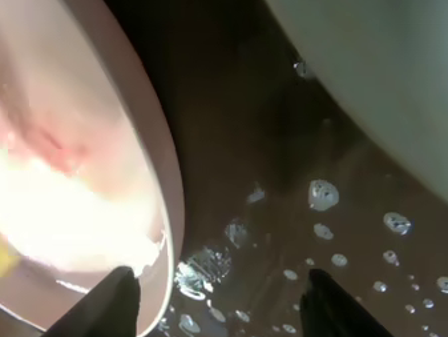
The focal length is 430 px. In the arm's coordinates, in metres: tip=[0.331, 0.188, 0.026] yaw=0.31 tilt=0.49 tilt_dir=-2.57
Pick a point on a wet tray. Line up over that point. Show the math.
Wet tray: pixel (354, 225)
Where the gripper would land: (270, 203)
Gap right in the picture: about 0.022 m
Gap up in the picture: about 0.001 m
Picture right, in the arm's axes = (cos(yaw), sin(yaw)) = (cos(0.31), sin(0.31)) = (0.952, 0.305)
Picture up, in the arm's axes = (-sin(yaw), cos(yaw)) = (-0.305, 0.952)
Move = gap right * picture right + gap up * picture up = 0.022 * (0.952, 0.305) + 0.001 * (-0.305, 0.952) = (0.021, 0.008) m
Target = tip + move = (0.331, 0.188) + (0.021, 0.008) = (0.352, 0.196) m
Length of the move = sqrt(0.021^2 + 0.008^2) = 0.022 m
Lined up before moving (within 0.02 m)? 0.022 >= 0.02, so no
